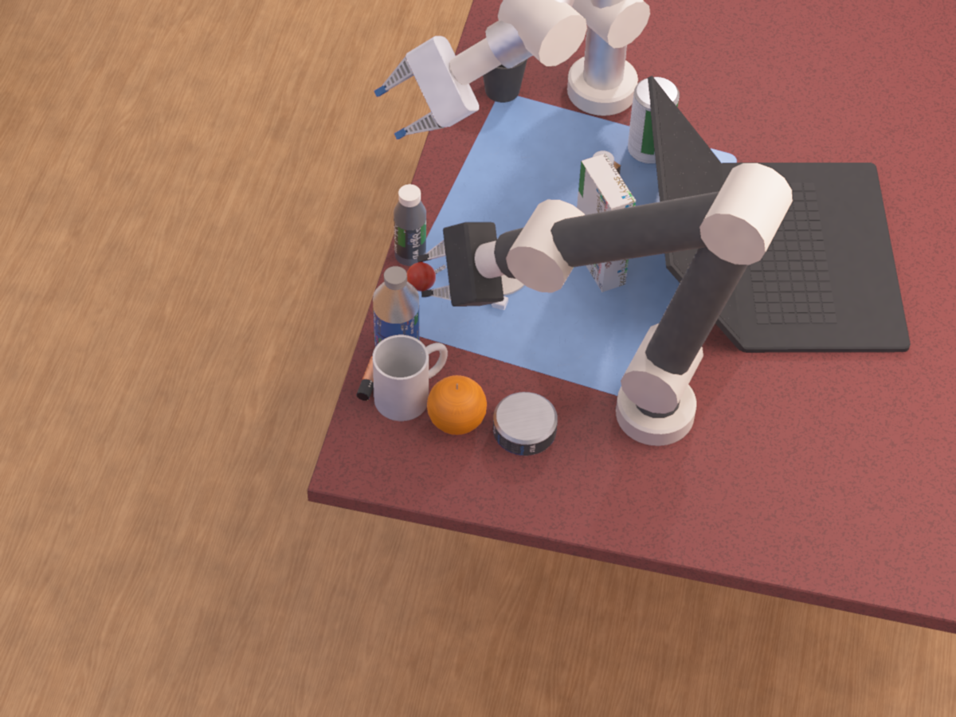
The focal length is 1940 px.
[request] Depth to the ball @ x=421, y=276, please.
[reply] 2.61 m.
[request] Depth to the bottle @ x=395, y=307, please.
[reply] 2.57 m.
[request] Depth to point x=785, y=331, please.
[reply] 2.70 m.
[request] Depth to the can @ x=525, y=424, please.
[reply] 2.57 m.
